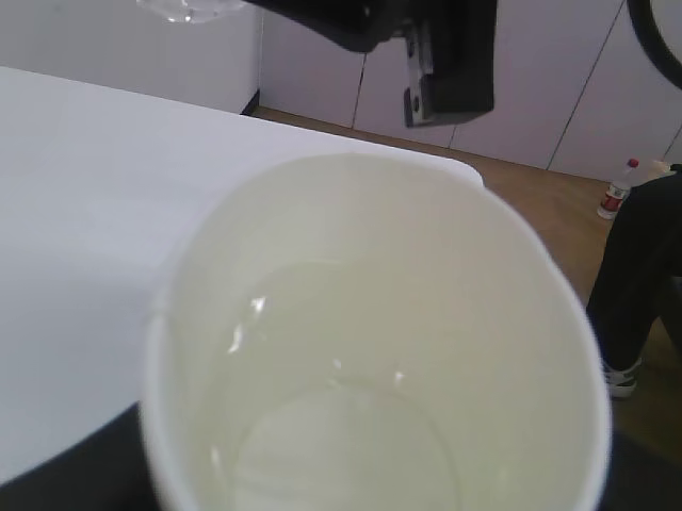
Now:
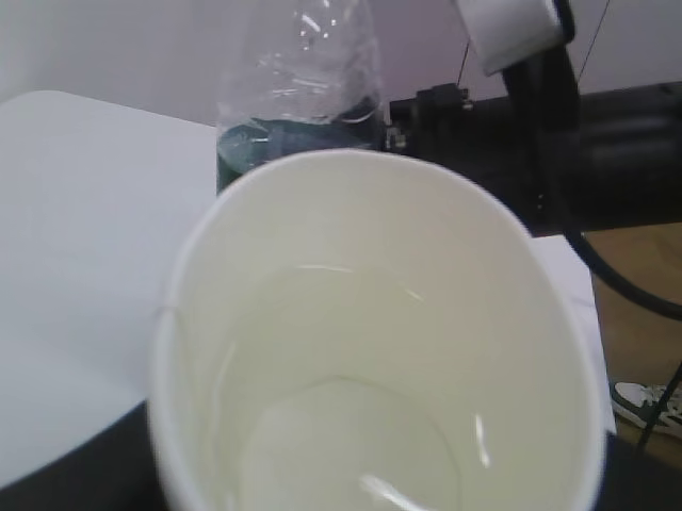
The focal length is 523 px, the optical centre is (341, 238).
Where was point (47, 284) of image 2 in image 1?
out of view
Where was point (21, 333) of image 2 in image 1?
out of view
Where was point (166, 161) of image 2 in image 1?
[35, 122]
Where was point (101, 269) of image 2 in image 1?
out of view
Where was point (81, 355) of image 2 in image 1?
out of view
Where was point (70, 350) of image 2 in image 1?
out of view
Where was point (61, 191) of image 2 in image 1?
out of view
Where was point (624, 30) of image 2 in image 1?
out of view
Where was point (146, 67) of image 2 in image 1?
[16, 27]
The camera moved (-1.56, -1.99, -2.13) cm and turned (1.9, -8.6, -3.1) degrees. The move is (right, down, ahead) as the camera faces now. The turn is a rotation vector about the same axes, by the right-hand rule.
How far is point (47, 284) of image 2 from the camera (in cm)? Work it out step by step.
Same point in image 1: out of view, so can't triangulate
Depth by eye ~ 34.4 cm
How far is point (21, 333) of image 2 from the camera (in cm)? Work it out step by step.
Same point in image 1: out of view, so can't triangulate
Depth by eye ~ 31.0 cm
